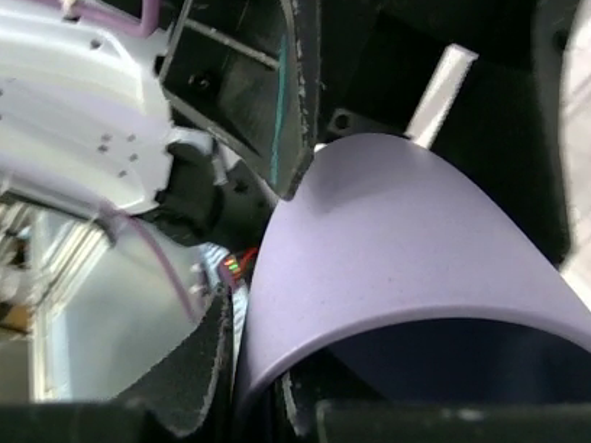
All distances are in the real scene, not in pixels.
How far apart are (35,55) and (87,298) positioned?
2.166ft

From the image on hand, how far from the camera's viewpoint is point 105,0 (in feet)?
0.88

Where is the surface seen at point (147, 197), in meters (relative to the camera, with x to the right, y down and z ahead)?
(-0.131, -0.021, 0.491)

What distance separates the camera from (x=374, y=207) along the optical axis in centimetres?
12.4

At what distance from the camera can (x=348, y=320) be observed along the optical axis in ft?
0.30

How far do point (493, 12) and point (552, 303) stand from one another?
5.66 inches

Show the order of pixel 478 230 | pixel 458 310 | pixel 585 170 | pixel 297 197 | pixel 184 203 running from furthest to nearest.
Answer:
pixel 184 203
pixel 585 170
pixel 297 197
pixel 478 230
pixel 458 310

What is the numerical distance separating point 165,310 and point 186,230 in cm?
22.0

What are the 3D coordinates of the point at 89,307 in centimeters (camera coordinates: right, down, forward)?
(-33.0, 13.8, 88.7)

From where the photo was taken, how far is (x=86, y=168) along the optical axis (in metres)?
0.47

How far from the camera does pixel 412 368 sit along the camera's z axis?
0.499 feet

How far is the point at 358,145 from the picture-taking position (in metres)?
0.17

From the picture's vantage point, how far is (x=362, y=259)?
4.12 inches

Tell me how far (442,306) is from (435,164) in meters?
0.07

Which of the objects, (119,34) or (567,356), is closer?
(567,356)

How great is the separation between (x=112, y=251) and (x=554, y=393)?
2.750ft

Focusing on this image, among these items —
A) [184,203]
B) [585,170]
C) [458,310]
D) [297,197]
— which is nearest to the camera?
[458,310]

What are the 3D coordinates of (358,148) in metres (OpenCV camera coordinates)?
(0.018, -0.021, 0.165)

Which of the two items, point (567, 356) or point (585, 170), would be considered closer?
point (567, 356)

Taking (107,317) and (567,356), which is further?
(107,317)

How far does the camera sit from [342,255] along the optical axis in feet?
0.36

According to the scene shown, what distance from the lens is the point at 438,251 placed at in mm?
103

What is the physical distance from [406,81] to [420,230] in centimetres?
12.6
